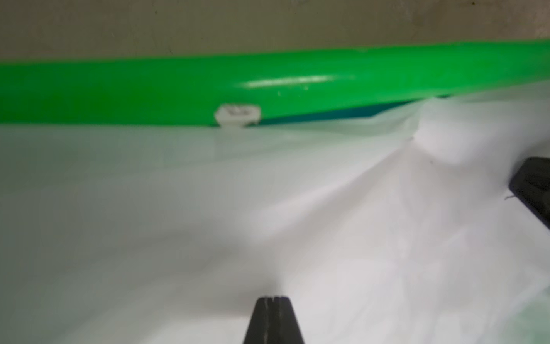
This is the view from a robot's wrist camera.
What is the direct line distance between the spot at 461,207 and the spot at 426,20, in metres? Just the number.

0.138

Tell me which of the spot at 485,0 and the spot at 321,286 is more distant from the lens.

spot at 485,0

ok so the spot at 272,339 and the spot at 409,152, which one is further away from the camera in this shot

spot at 409,152

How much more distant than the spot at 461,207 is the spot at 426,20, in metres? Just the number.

0.066

